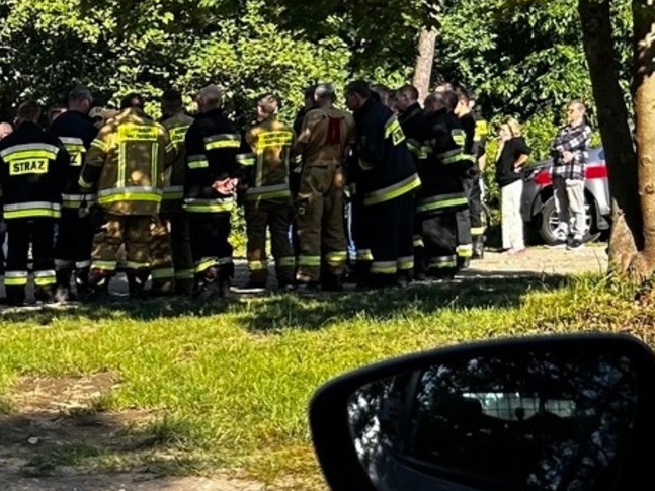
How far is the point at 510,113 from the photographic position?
32.6 m

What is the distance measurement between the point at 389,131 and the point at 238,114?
529 inches

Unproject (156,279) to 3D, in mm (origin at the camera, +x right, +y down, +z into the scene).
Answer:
(-1583, 319, 14367)

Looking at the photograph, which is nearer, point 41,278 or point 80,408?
point 80,408

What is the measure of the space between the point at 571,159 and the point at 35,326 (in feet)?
27.9

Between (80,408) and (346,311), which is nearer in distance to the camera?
(80,408)

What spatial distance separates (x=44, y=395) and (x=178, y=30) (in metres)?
3.99

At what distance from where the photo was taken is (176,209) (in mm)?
14502

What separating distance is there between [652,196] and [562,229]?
9405mm

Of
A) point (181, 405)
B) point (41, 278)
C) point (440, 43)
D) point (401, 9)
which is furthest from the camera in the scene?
point (440, 43)

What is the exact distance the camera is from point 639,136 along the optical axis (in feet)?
33.8

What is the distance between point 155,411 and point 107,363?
128cm

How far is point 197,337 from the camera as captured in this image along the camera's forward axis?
440 inches

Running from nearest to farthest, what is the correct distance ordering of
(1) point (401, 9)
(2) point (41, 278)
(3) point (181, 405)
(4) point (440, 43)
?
(3) point (181, 405) < (1) point (401, 9) < (2) point (41, 278) < (4) point (440, 43)

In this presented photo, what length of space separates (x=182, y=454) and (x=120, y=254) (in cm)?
626

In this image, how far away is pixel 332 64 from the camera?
28277mm

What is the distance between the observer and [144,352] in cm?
1055

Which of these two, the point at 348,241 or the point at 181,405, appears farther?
the point at 348,241

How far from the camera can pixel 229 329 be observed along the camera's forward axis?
11.6 m

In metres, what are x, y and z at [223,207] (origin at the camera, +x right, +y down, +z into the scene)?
(-0.95, -0.35, 14.16)

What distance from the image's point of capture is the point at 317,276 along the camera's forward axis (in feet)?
48.6

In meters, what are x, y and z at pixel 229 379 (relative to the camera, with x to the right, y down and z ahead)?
(-0.60, 0.81, 9.49)

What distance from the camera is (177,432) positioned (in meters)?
8.46
